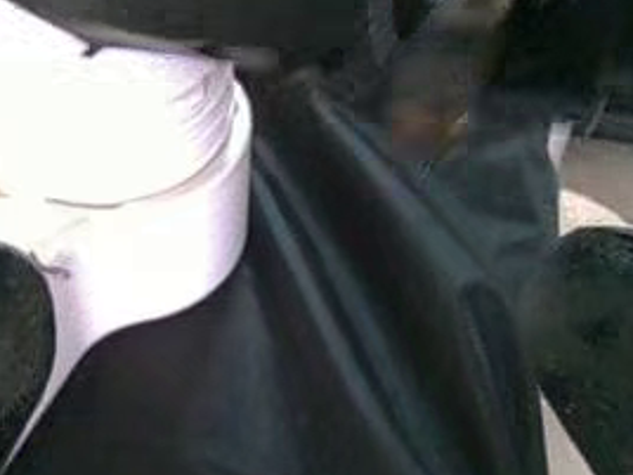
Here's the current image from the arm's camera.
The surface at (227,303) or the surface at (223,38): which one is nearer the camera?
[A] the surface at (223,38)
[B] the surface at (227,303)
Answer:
[A] the surface at (223,38)
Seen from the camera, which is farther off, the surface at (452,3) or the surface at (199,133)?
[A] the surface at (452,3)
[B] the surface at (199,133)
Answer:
[B] the surface at (199,133)
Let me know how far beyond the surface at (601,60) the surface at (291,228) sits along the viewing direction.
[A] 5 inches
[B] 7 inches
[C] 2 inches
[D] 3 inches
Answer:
[A] 5 inches
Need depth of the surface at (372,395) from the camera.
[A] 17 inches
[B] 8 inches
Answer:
[B] 8 inches
